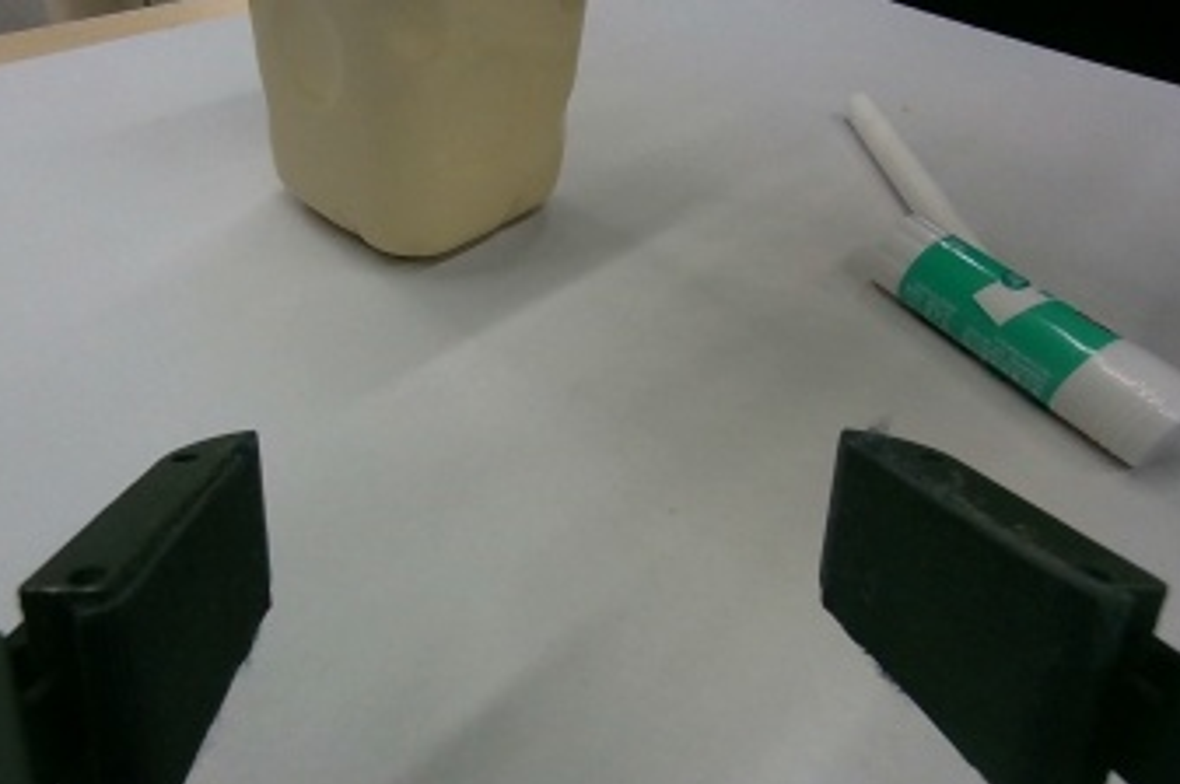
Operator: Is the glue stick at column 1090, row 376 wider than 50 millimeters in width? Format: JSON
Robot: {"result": false}
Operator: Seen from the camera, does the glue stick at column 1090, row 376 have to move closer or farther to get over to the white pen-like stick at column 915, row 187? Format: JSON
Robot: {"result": "farther"}
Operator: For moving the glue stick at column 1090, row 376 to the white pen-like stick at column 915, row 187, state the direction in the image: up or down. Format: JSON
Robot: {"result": "up"}
